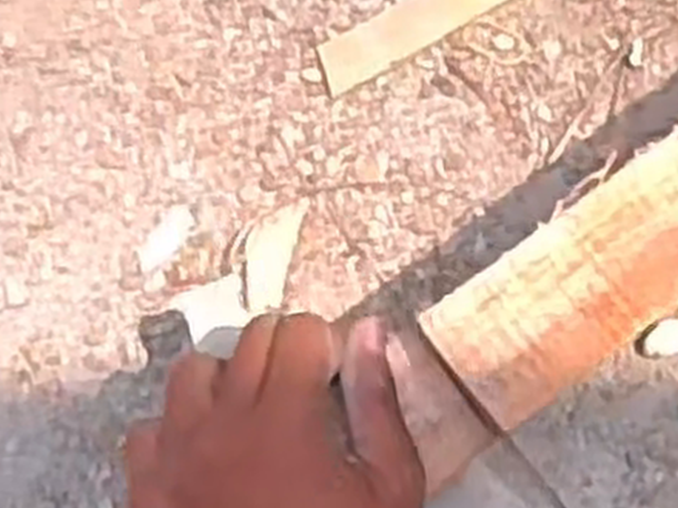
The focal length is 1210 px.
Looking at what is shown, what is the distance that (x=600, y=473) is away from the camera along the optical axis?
0.56 meters

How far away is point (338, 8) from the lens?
0.62 meters

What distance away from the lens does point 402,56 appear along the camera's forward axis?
0.61 m

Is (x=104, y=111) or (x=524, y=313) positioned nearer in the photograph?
(x=524, y=313)

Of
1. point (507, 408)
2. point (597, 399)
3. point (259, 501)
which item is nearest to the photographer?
point (259, 501)

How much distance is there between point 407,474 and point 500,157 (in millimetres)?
209

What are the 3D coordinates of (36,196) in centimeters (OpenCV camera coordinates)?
(-14.6, -2.8, 60.9)

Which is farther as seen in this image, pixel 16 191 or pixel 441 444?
pixel 16 191

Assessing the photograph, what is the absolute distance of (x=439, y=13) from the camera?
61.1 centimetres

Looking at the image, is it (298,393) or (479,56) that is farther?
(479,56)

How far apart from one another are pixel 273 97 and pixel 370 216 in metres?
0.08

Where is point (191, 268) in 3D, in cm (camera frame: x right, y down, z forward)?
(-7.0, 0.7, 59.3)

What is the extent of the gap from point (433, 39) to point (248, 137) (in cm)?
10.5

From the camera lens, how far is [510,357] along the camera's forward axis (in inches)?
18.25

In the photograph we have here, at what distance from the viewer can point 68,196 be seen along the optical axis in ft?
2.00

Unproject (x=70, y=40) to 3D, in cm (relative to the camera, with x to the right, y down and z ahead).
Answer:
(-13.4, -10.7, 62.5)

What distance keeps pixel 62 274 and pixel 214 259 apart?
7.3cm

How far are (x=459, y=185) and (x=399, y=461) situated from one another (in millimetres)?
192

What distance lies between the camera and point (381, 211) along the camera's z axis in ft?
1.94

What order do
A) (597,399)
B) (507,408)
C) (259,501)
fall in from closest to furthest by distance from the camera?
(259,501) < (507,408) < (597,399)

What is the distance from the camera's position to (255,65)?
617 millimetres

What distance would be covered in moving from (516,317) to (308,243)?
153 millimetres

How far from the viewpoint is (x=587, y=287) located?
464 millimetres
